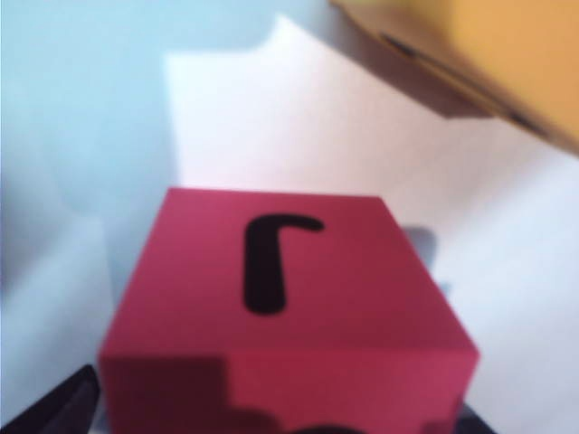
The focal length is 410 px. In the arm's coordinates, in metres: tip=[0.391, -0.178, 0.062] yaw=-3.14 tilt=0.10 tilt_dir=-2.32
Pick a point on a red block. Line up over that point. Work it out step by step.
Red block: pixel (232, 339)
Where the gripper would land: (259, 324)
Gap right in the picture ≈ -0.002 m
Gap up in the picture ≈ 0.037 m, ignoring height (the point only appears below the landing spot because of the viewpoint)
Picture right, in the arm's axes = (cos(yaw), sin(yaw)) = (cos(-3.14), sin(-3.14)) = (-1.000, -0.002)
Picture up, in the arm's axes = (-sin(yaw), cos(yaw)) = (0.002, -1.000)
Move = gap right · picture right + gap up · picture up = -0.002 · (-1.000, -0.002) + 0.037 · (0.002, -1.000) = (0.002, -0.037) m
Target = tip + move = (0.391, -0.178) + (0.002, -0.037) = (0.393, -0.215) m
Length of the move = √(0.002² + (-0.037)²) = 0.037 m
Lined up to begin with (within 0.02 m)? 0.037 ≥ 0.02, so no
